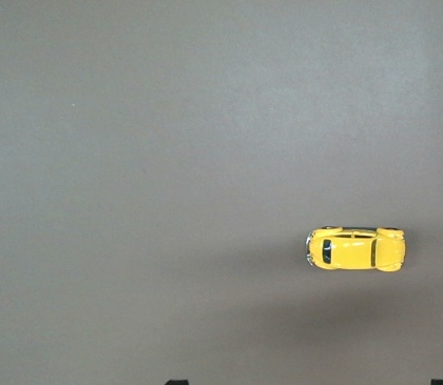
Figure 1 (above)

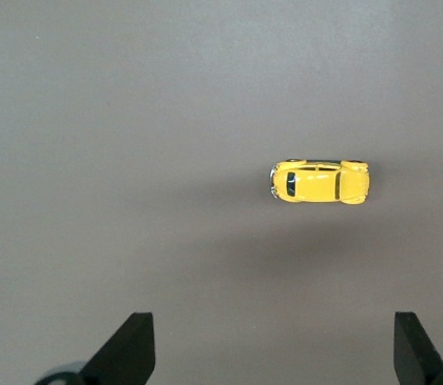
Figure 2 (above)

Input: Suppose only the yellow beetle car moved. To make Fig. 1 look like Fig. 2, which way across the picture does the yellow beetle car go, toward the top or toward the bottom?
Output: toward the top
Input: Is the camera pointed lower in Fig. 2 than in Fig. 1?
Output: yes
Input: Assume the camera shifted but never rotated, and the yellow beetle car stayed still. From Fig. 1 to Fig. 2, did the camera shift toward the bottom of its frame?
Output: yes
